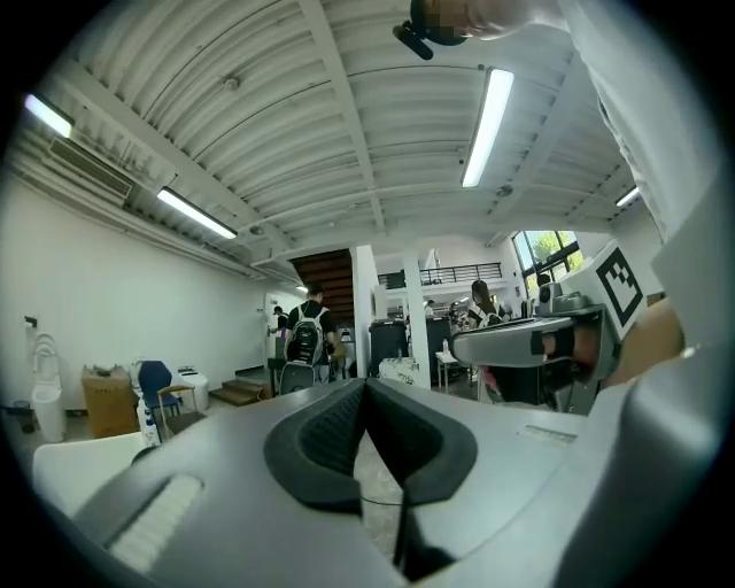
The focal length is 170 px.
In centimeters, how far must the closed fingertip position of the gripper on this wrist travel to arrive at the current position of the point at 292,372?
166.5

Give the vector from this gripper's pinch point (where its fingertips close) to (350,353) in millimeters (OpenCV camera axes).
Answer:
(-306, 1025, 2906)

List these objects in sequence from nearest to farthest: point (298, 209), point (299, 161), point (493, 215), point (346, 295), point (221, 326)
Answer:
point (299, 161) < point (298, 209) < point (493, 215) < point (221, 326) < point (346, 295)

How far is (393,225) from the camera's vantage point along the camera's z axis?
277.2cm

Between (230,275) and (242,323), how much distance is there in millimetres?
1149

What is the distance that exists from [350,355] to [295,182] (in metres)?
2.783

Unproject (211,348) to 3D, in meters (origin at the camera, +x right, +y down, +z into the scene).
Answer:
(-3.032, 1.079, 2.625)

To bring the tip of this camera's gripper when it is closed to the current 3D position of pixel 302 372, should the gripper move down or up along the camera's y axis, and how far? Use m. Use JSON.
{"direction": "down", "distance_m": 0.670}

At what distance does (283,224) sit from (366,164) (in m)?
1.770

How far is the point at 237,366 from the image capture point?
3.155 meters

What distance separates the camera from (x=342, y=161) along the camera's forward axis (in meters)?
1.585

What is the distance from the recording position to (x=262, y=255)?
3.234 m

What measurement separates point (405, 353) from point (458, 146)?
2829mm

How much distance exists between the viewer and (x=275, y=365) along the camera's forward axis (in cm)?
215.0

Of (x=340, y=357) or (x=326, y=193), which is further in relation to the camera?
(x=340, y=357)

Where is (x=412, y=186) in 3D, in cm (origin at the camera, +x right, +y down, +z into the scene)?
(52.2, -123.0, 177.7)

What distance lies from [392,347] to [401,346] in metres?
0.147

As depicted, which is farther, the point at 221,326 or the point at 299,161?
the point at 221,326

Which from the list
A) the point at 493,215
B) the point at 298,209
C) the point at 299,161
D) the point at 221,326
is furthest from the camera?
the point at 221,326

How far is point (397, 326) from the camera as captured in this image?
2.696 metres

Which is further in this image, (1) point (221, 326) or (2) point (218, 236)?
(1) point (221, 326)

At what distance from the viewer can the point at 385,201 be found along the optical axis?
2.289 metres

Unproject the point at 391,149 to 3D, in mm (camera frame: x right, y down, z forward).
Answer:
(242, -1477, 1473)

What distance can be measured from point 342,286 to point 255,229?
2347mm

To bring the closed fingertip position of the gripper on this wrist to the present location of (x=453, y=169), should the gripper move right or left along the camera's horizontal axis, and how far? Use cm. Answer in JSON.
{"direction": "right", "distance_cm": 101.5}

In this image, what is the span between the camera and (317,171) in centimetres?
168.1

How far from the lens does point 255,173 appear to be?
1535 mm
